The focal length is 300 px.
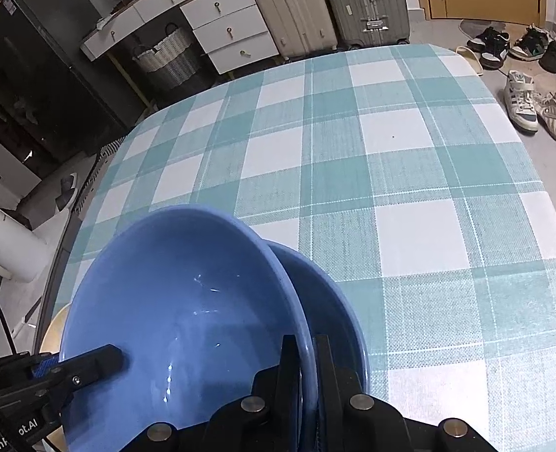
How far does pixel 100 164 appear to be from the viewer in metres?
1.751

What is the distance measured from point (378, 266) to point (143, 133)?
1.840 ft

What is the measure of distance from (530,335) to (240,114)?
46.9 centimetres

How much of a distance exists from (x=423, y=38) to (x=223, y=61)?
1.084 metres

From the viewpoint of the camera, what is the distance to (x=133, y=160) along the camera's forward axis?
530 mm

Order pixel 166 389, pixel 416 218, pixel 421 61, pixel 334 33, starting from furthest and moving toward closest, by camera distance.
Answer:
pixel 334 33, pixel 421 61, pixel 416 218, pixel 166 389

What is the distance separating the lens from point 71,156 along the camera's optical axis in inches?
79.56

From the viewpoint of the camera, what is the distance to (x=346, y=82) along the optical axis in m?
0.415

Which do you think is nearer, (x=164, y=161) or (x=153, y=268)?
(x=153, y=268)

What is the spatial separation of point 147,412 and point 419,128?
1.247 ft

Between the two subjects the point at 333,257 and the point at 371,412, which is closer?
the point at 371,412

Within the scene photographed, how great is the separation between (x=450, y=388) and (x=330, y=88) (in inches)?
16.15

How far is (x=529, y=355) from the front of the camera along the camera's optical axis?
15.4 cm

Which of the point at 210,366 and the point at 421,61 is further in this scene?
the point at 421,61

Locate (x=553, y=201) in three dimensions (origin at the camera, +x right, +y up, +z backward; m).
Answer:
(0.794, 0.112, -0.608)

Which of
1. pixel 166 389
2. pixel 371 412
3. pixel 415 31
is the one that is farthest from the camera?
pixel 415 31

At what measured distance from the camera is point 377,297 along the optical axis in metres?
0.230

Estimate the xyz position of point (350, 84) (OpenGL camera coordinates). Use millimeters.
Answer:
(102, 214, -408)

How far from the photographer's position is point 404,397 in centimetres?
17.9

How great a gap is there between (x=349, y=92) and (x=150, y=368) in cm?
40.6

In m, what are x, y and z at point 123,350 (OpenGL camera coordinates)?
(-0.105, -0.079, -0.171)

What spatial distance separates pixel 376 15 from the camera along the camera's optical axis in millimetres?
1109

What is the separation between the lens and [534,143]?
2.389 ft
